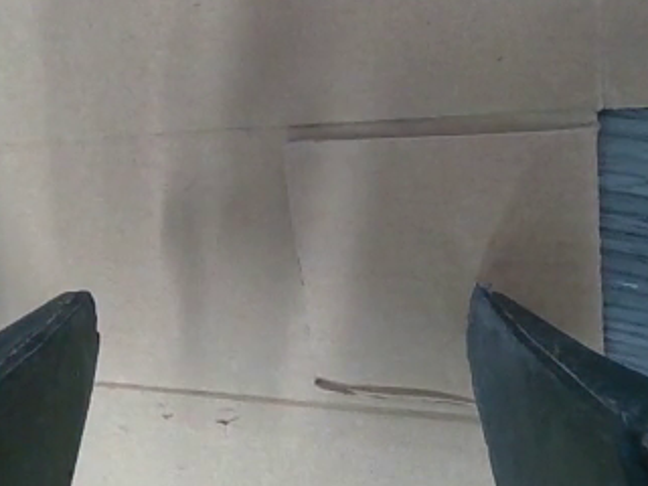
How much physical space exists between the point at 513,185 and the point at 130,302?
0.093 metres

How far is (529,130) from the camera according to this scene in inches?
5.48

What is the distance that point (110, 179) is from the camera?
17.6 cm

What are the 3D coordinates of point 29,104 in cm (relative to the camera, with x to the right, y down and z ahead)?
(-6.7, -3.2, 17.7)

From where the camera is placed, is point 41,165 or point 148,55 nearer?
point 148,55

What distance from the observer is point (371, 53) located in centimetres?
14.5

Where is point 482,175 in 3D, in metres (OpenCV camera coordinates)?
(0.029, -0.012, 0.145)

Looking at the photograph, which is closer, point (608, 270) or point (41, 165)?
point (608, 270)

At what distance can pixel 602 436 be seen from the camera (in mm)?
89

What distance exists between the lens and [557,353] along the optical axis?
111mm

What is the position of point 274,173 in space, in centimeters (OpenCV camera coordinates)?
(-1.0, -1.4, 16.1)

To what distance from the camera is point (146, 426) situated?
0.197 metres

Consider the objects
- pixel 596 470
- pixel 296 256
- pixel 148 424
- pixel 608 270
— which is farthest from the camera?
pixel 148 424

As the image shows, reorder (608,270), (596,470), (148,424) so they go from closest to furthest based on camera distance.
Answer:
(596,470), (608,270), (148,424)

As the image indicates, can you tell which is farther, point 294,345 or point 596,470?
point 294,345

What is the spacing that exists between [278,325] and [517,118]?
0.067 meters

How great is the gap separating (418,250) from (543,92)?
3.8 centimetres

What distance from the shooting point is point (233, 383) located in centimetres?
18.3

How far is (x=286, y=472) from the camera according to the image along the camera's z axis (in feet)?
0.609

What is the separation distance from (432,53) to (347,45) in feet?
0.053

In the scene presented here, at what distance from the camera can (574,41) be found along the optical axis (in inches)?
5.18

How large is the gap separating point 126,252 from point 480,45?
92 mm

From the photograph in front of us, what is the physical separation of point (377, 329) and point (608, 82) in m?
0.065
